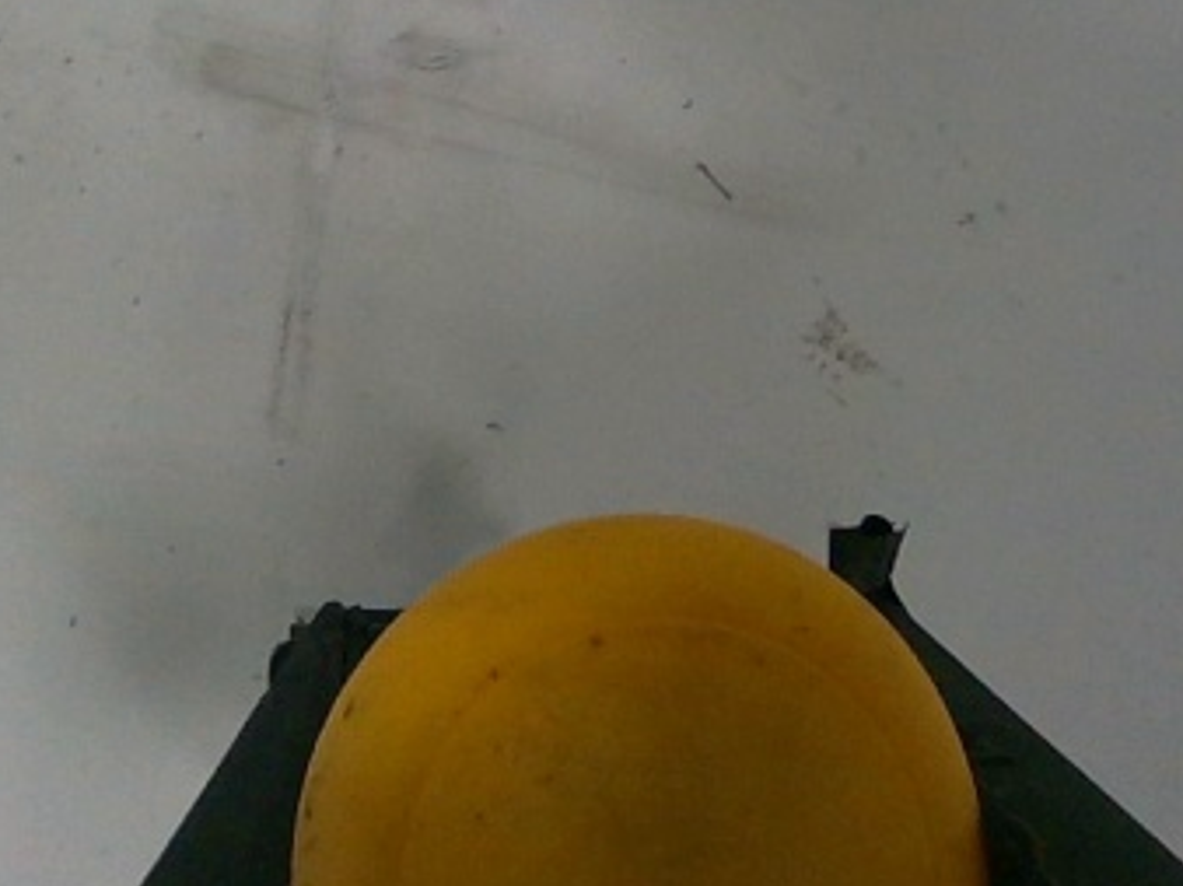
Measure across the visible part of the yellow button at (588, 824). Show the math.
True size ≈ 3.7 cm
Edge pixels: (299, 824), (978, 824)
Size in pixels = 978 − 299 = 679 px
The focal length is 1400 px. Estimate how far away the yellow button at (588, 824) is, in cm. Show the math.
Distance from the camera = focal length × true size ÷ size in pixels = 1400 × 3.7 ÷ 679 = 7.6 cm
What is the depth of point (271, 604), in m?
0.159
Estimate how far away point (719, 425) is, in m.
0.166
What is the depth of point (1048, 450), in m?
0.167
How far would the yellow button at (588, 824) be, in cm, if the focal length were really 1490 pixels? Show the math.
Distance from the camera = focal length × true size ÷ size in pixels = 1490 × 3.7 ÷ 679 = 8.1 cm
